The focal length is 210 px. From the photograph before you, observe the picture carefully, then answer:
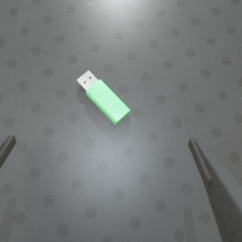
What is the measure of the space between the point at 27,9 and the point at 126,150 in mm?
145

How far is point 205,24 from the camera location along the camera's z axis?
17.9 centimetres

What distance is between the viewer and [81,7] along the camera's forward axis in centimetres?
17.8

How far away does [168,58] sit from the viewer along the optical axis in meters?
0.170

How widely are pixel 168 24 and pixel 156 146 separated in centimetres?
10.3

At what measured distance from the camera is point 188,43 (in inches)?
6.84

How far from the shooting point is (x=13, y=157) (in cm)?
14.7

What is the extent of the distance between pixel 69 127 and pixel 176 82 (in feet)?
0.296

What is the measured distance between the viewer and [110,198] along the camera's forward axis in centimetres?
14.3

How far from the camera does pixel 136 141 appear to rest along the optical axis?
15.3cm

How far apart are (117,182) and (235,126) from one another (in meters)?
0.098

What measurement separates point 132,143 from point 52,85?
76 mm

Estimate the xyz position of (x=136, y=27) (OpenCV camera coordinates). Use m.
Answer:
(0.013, -0.079, 0.175)

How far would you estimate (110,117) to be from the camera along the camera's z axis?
147mm

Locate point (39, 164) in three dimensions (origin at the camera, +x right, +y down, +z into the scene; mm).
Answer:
(-58, 31, 146)

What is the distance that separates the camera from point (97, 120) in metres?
0.156

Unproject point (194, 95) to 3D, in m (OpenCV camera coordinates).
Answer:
(0.057, -0.020, 0.163)
